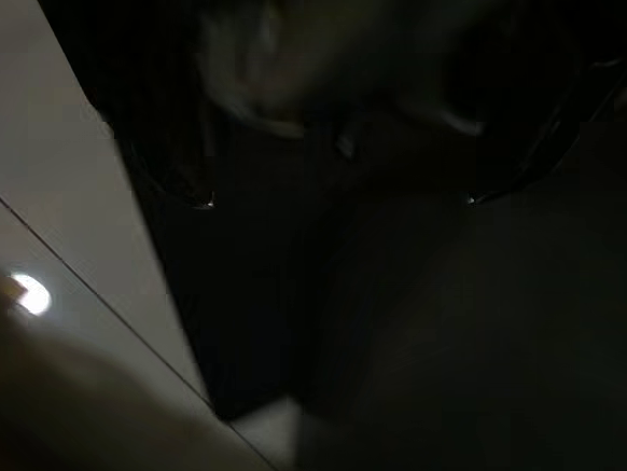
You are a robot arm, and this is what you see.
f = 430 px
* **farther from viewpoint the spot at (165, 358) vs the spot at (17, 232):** The spot at (165, 358)
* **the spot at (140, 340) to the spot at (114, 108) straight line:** 62.1 centimeters
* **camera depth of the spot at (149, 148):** 7.8 centimeters
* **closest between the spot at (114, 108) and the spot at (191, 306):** The spot at (114, 108)
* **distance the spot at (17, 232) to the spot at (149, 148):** 57.6 centimeters
